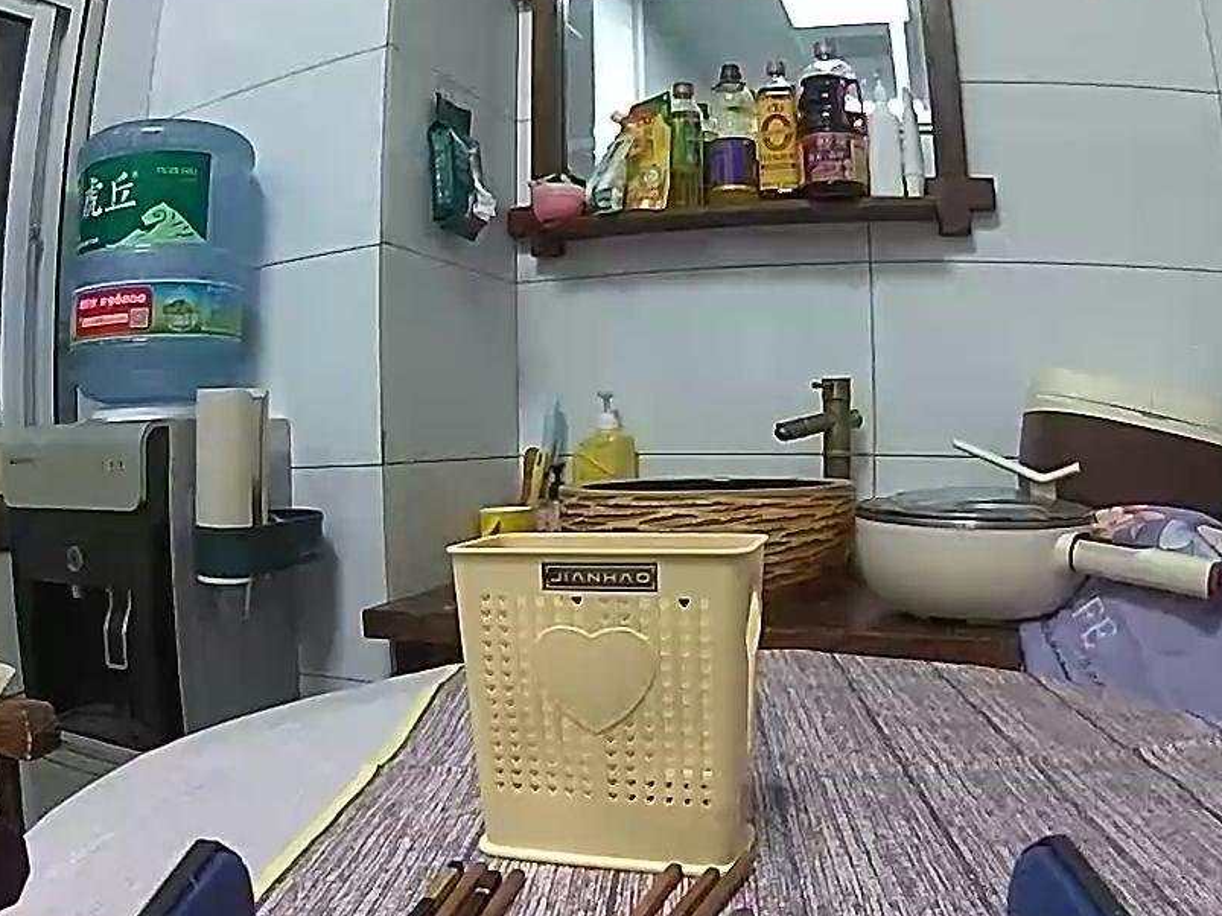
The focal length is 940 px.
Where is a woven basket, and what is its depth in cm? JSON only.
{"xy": [807, 519], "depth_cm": 108.5}
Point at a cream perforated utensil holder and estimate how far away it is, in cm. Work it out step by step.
Location: (612, 650)
Edges: (469, 702), (752, 700)
Size in the image = √((752 - 469)² + (702 - 700)²) = 283 px
Actual size ≈ 13.5 cm
Depth = focal length · actual size / size in the image = 940 · 13.5 / 283 = 44.8 cm
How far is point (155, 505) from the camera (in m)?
1.025
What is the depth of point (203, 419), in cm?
103.6
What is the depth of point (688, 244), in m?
1.446
